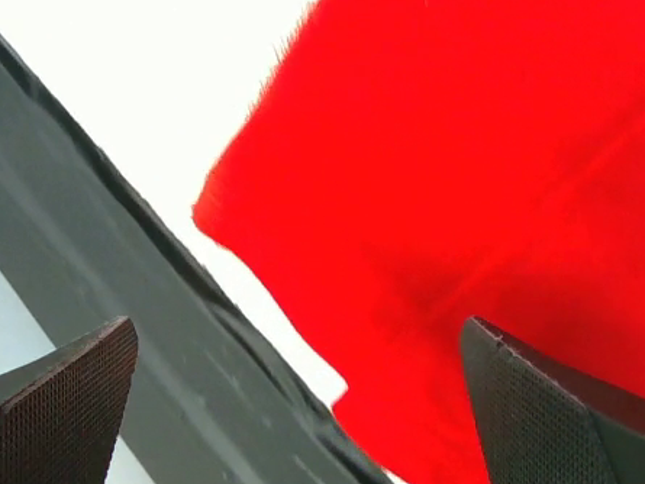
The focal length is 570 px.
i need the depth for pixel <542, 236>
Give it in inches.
Its depth is about 6.2 in.
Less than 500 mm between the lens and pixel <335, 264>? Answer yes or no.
yes
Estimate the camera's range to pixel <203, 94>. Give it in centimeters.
The camera is 22.4 cm from pixel <203, 94>.
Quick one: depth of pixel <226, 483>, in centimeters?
The camera is 27.0 cm from pixel <226, 483>.
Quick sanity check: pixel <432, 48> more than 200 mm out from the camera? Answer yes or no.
no
